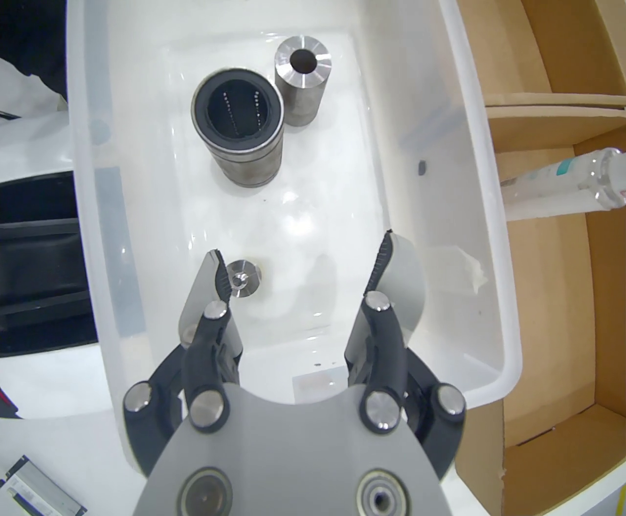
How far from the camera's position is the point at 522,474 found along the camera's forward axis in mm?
193

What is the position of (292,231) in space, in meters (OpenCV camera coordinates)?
(-0.011, -0.015, 0.201)

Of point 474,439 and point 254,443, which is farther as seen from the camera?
point 474,439

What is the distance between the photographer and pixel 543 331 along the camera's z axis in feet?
0.736

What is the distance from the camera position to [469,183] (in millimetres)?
120

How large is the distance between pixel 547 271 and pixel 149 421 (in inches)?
13.35

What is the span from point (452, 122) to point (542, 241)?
20.2 centimetres

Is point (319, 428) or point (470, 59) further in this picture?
point (470, 59)

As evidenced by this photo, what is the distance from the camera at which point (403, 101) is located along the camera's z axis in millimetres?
162

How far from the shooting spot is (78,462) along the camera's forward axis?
39.0 cm

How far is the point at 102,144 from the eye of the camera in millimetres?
112

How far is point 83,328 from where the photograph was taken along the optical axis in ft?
1.438

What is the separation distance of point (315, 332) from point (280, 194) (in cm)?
12.2

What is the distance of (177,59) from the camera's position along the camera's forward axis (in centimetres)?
19.0

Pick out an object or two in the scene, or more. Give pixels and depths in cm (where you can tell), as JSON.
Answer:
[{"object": "steel bushing", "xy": [301, 80], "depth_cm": 15.0}, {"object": "linear bearing", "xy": [239, 131]}, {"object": "clear plastic tray", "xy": [489, 235]}, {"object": "small flanged steel fitting", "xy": [243, 280], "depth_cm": 18.0}]

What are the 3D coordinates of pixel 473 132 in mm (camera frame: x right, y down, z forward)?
(86, -59, 113)

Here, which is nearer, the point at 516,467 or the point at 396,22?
the point at 396,22

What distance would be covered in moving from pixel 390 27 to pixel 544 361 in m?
0.346
